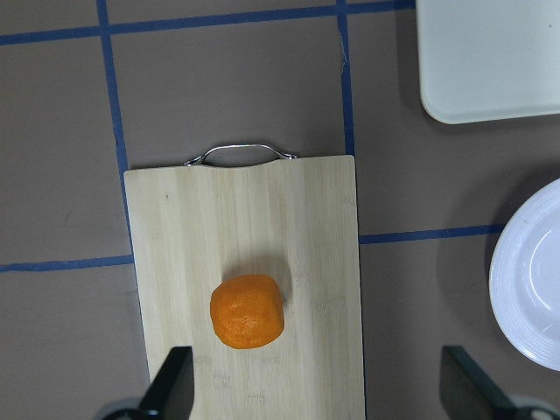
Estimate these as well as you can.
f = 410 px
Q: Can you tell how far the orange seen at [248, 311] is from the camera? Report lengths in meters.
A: 0.376 m
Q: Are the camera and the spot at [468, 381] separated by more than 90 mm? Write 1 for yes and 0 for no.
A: 1
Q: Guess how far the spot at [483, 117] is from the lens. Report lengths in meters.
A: 0.419 m
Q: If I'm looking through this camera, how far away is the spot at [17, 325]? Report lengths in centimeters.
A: 46.1 cm
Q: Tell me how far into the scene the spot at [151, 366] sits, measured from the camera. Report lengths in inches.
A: 18.0 in
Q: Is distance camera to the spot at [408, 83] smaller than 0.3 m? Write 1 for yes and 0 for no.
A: 0
